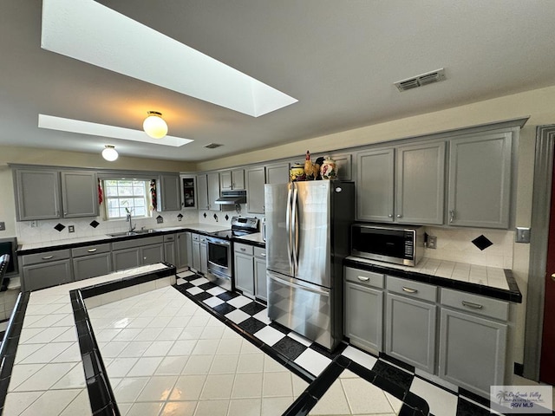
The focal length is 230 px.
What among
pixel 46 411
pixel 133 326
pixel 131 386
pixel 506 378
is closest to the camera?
pixel 46 411

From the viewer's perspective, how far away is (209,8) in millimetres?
985

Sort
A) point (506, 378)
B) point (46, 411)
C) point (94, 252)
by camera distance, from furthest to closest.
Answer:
1. point (94, 252)
2. point (506, 378)
3. point (46, 411)

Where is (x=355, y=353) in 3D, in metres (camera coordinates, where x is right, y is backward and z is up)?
(0.78, -2.29, -1.45)

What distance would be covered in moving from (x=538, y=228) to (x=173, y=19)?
2.89m

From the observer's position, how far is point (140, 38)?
148 centimetres

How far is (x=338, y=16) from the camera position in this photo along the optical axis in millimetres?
1047

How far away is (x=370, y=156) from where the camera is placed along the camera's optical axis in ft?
7.93

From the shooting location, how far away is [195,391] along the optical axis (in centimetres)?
82

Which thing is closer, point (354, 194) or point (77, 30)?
point (77, 30)

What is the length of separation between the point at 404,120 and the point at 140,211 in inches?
194

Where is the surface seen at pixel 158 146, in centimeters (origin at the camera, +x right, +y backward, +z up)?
(-184, -354, 96)

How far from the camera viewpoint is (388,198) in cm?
233

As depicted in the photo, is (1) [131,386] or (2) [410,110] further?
(2) [410,110]

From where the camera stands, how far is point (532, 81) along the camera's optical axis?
1675 millimetres

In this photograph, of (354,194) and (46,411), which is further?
(354,194)

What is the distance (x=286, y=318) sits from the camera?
2.64m

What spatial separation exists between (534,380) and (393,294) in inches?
51.1

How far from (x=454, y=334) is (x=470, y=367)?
0.24 metres

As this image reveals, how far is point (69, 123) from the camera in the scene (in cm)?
269

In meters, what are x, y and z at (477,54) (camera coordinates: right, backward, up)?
(1.16, -1.33, 0.89)

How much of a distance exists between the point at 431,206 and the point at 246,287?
261 cm

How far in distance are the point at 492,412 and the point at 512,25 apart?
245 cm
